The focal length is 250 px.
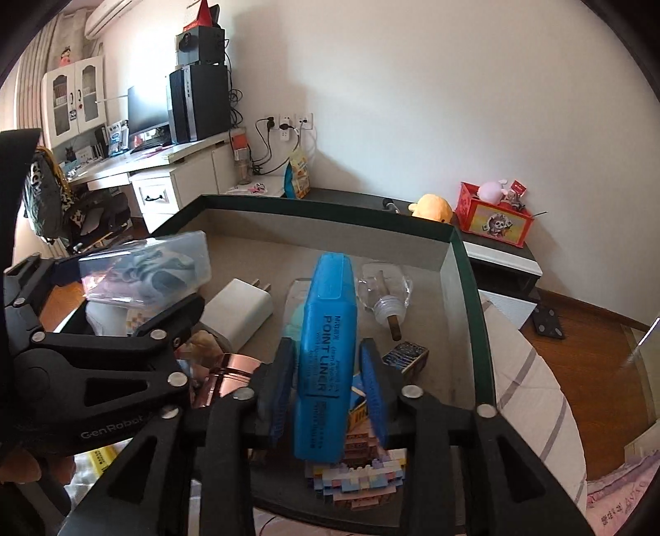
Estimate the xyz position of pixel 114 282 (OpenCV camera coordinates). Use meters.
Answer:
(-0.143, 0.000, 0.129)

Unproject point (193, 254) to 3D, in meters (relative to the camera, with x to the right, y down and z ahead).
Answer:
(-0.079, -0.017, 0.137)

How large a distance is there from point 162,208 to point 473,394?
1.14 m

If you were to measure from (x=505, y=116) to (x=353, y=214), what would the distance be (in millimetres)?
1135

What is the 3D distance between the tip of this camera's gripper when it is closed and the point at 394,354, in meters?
0.05

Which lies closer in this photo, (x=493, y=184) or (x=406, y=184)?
(x=493, y=184)

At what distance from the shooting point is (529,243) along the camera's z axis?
104.6cm

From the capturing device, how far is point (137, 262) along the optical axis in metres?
0.13

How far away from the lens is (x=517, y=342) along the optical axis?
17.7 cm

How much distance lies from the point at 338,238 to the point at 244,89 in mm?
1239

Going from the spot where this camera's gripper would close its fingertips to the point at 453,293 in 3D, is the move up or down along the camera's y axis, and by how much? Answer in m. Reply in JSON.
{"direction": "up", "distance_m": 0.027}

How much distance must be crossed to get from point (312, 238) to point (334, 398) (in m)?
0.19

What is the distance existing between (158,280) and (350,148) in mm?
1142

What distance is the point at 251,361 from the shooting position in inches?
4.87

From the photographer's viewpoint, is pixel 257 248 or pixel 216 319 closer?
pixel 216 319

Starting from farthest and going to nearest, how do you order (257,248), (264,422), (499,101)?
1. (499,101)
2. (257,248)
3. (264,422)

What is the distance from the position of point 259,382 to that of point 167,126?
1633 mm

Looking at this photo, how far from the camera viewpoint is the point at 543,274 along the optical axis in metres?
1.11

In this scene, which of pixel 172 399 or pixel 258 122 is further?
pixel 258 122

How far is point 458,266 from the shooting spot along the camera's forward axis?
0.620 feet

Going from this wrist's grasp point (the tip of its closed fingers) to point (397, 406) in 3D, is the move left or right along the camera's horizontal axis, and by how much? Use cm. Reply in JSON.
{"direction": "right", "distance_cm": 2.2}

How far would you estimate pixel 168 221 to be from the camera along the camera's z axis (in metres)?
0.22

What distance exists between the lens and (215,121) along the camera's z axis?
36.44 inches

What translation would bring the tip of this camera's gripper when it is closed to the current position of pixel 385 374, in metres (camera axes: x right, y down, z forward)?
(0.020, -0.003, -0.043)

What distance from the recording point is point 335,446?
94mm

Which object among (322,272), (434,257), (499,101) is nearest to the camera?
(322,272)

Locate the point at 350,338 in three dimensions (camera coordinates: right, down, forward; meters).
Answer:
(0.011, 0.024, 0.106)
